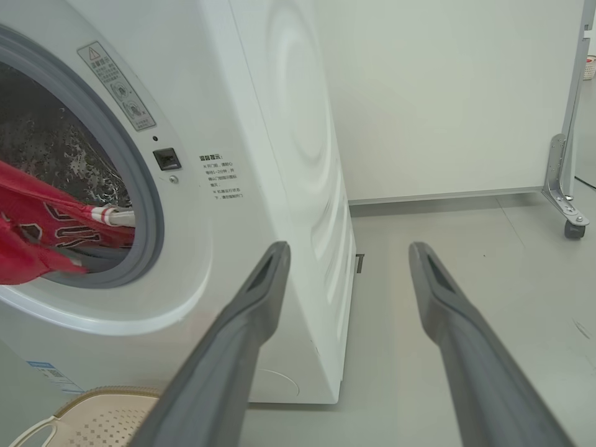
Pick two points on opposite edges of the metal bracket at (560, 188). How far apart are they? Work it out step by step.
True span: about 21.0 cm
Edge pixels: (550, 148), (570, 224)
Apparent span = sqrt((570 - 550)^2 + (224 - 148)^2) = 79 px
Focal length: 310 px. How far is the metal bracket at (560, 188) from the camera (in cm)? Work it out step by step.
Distance = focal length * true span / apparent span = 310 * 21.0 / 79 = 82.4 cm
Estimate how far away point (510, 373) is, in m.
0.062
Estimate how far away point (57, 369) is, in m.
0.516
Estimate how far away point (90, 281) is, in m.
0.401
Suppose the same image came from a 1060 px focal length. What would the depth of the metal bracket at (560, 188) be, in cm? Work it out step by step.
Distance = focal length * true span / apparent span = 1060 * 21.0 / 79 = 281.8 cm
